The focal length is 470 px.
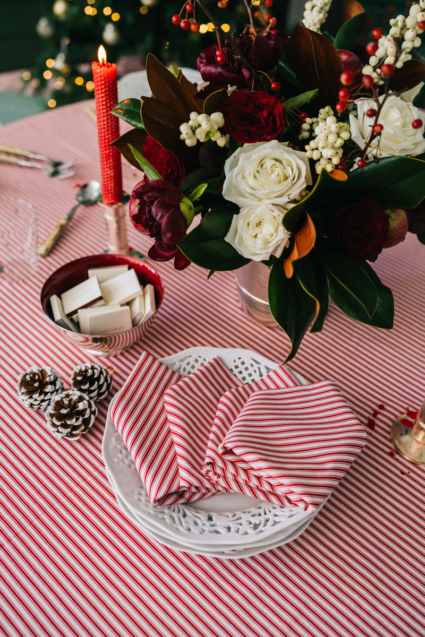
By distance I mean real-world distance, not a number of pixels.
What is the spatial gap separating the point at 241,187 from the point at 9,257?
1.96 feet

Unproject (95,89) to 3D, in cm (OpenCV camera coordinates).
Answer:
(-19, -37, 75)

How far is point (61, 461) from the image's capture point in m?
0.67

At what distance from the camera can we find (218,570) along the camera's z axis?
0.57 m

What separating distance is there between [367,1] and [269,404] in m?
2.59

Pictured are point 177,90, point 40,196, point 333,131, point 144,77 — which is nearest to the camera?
point 333,131

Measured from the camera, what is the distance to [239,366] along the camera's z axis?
28.6 inches

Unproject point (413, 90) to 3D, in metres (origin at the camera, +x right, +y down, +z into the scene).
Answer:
(0.30, -0.34, 0.71)

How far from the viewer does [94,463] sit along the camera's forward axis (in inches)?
26.3

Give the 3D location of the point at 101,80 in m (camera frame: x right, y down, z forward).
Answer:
(-0.17, -0.37, 0.73)

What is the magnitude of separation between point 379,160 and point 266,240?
0.57 feet

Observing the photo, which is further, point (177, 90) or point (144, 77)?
point (144, 77)

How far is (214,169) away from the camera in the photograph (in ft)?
2.09

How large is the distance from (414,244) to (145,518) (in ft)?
2.70

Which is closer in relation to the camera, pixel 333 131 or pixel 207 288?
pixel 333 131

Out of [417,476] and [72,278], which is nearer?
[417,476]

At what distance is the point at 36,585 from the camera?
56 centimetres

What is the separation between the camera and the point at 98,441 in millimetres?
693

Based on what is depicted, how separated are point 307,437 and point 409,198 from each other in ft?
1.07

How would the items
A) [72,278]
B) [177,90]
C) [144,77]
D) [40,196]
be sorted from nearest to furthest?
[177,90], [72,278], [40,196], [144,77]

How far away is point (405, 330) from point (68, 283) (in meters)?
0.61

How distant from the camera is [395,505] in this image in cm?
64

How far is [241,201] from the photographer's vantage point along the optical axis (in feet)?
1.87
